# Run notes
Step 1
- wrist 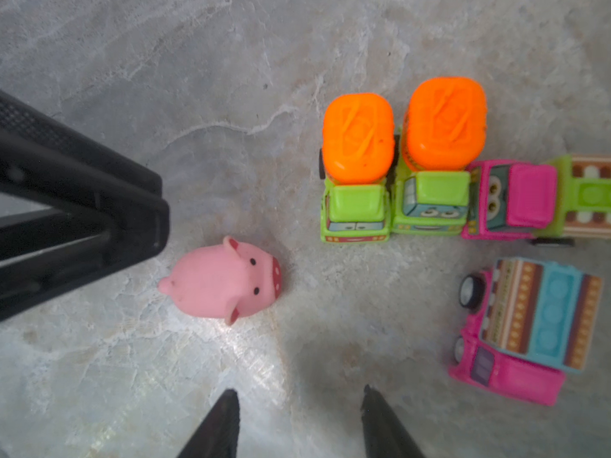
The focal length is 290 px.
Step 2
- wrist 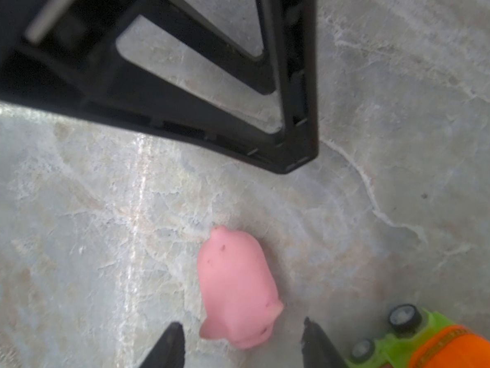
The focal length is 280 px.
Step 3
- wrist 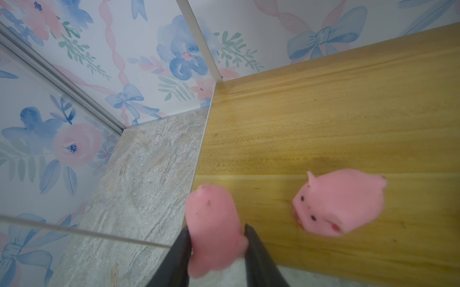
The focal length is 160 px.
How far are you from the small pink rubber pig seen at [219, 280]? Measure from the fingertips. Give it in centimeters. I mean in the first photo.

~5.3 cm

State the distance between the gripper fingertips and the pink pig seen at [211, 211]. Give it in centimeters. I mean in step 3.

~2.0 cm

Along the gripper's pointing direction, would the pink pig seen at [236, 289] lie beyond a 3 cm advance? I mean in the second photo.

No

